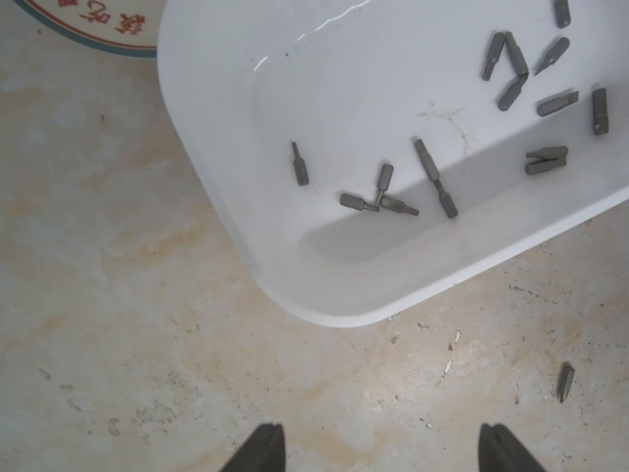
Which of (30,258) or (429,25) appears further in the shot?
(30,258)

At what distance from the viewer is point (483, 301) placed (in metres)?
0.205

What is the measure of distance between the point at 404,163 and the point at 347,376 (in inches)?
5.42

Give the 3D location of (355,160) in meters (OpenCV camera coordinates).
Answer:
(0.027, -0.043, 0.203)

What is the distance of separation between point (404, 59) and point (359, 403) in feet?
0.688

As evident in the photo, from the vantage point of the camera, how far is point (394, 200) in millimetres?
200

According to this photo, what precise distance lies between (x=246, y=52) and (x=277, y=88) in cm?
2.3

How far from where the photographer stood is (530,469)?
66mm

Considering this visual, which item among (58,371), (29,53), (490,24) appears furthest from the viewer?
(58,371)

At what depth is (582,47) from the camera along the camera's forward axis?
17.5 centimetres

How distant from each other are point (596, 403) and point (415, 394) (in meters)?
0.127

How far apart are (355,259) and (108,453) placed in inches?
8.45

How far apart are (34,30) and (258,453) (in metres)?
0.260

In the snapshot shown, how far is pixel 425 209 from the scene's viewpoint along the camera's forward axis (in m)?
0.201

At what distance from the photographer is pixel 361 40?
0.193m

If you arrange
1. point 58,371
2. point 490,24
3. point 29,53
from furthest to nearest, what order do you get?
1. point 58,371
2. point 29,53
3. point 490,24

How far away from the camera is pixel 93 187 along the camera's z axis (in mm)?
232

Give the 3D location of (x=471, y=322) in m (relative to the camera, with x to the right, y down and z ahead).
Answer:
(0.105, 0.054, 0.208)

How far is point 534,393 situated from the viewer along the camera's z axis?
0.208 meters

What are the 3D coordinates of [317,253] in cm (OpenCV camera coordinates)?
(0.4, 1.1, 21.4)

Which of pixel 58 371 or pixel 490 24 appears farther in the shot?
pixel 58 371

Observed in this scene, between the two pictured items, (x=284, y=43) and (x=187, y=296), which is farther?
(x=187, y=296)

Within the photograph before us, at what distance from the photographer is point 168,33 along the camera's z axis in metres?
0.149
